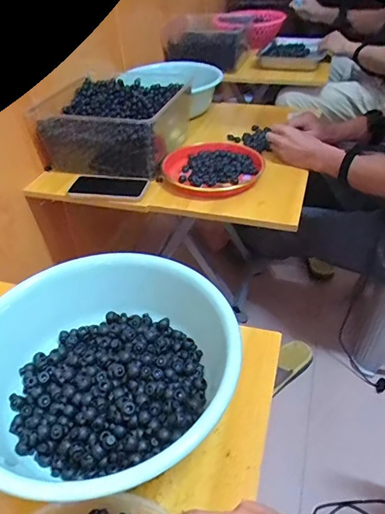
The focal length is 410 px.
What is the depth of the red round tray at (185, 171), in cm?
90.3
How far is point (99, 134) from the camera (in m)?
0.899
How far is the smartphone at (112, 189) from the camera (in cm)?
86.2
